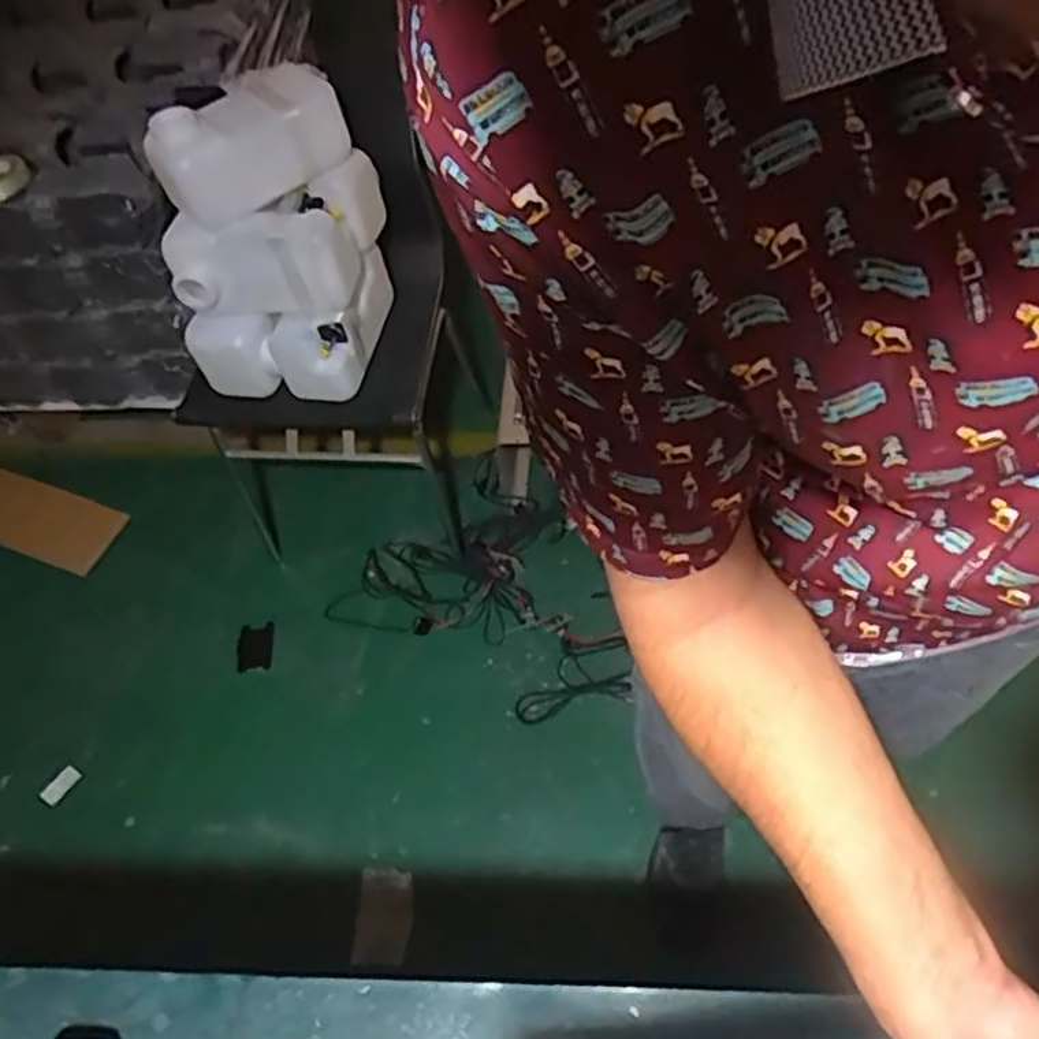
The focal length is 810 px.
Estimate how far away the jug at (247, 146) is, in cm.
114.1
